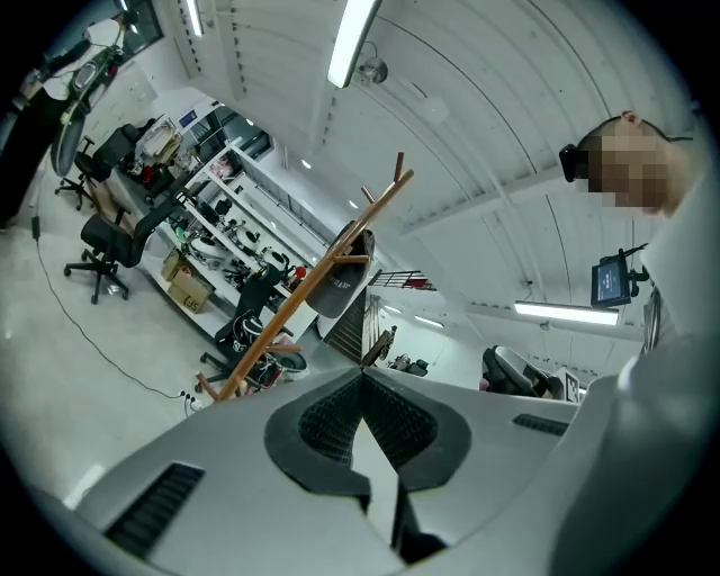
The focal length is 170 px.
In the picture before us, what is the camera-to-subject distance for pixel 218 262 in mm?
1667

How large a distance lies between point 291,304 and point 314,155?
277.2 cm

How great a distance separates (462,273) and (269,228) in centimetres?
296.5

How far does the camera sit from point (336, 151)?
2104mm

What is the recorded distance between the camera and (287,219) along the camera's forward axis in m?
6.08

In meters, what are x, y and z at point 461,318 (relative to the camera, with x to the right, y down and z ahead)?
(2.721, 0.869, 4.057)

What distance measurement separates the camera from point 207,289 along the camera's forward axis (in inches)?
58.37

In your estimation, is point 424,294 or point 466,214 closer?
point 466,214

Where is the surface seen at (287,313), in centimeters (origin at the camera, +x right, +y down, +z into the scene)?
(-17.3, 6.6, 39.4)

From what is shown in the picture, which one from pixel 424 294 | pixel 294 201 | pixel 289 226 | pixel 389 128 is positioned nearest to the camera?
pixel 389 128

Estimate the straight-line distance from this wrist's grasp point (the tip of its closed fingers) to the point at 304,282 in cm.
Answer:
33.6

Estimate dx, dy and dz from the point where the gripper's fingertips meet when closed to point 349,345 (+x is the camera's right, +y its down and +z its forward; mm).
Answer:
(-283, 1708, 4725)

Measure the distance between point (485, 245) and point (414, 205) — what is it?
1.09 metres

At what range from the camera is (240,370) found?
34.8 centimetres

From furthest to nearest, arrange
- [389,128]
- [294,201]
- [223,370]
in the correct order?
1. [294,201]
2. [389,128]
3. [223,370]

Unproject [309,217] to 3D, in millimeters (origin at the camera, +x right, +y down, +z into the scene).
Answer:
(-612, -862, 2013)

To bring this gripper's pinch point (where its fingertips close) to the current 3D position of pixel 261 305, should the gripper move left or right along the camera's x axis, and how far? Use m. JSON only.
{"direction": "left", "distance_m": 0.947}

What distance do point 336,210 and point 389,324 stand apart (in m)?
4.32

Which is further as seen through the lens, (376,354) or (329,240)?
(376,354)

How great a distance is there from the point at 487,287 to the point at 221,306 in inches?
162.45

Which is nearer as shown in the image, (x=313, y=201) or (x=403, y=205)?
(x=403, y=205)

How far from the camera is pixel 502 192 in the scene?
40.03 inches

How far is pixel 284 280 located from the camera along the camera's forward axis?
81.51 inches

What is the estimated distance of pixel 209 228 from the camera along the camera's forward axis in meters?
1.43

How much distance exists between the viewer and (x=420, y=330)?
5.38 m

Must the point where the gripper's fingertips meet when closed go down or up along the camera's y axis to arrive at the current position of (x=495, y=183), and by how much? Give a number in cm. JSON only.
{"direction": "up", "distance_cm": 85.1}

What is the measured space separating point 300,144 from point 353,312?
4.76m
